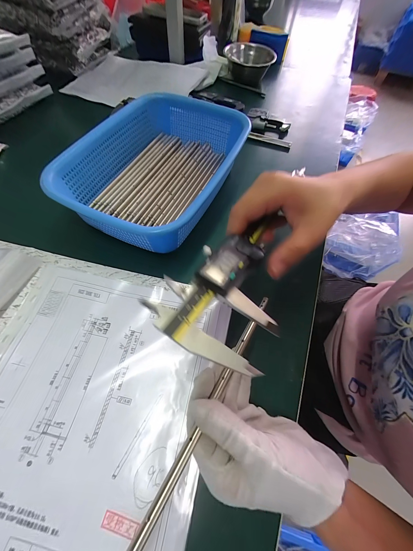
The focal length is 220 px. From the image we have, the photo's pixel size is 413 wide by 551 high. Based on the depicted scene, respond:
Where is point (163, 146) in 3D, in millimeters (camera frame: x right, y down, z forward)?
(-79, -236, 396)

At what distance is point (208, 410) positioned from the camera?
151mm

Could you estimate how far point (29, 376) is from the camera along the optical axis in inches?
8.76

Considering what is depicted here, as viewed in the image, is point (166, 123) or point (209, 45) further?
point (209, 45)

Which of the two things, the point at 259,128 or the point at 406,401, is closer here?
the point at 406,401

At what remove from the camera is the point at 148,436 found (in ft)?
0.663

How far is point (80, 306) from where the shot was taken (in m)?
0.257

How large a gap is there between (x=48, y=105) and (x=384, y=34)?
2636 mm

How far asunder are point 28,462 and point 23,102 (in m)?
0.610

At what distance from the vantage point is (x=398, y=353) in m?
0.203

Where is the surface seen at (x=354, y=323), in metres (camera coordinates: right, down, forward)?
(0.216, 0.070, 0.317)

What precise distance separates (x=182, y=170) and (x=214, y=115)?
106 millimetres

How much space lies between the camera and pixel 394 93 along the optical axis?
1.713m

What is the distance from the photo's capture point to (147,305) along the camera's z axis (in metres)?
0.260

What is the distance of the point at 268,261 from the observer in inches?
7.08

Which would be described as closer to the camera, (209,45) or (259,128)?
(259,128)

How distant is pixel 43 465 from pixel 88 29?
2.629 ft

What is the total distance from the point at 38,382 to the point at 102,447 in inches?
3.63

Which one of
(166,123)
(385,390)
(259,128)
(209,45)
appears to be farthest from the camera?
(209,45)

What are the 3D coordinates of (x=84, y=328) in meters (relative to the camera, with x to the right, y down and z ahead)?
(-0.138, 0.061, 0.248)

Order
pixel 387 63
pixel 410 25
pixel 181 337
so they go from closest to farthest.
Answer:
pixel 181 337, pixel 410 25, pixel 387 63

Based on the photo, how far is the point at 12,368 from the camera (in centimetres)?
22.4
